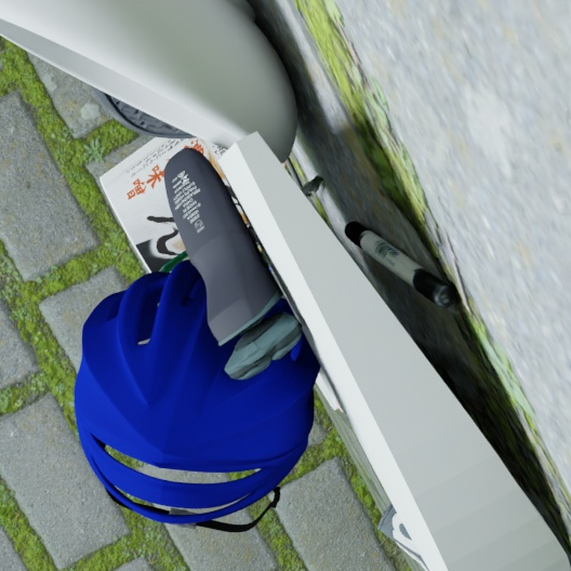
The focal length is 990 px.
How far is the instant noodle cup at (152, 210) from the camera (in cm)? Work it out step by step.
Opposite edges: (119, 225), (223, 151)
True size ≈ 9.4 cm
Size in pixels = sqrt((223 - 119)^2 + (225 - 151)^2) = 128 px
Depth = focal length * true size / size in pixels = 990 * 9.4 / 128 = 72.7 cm
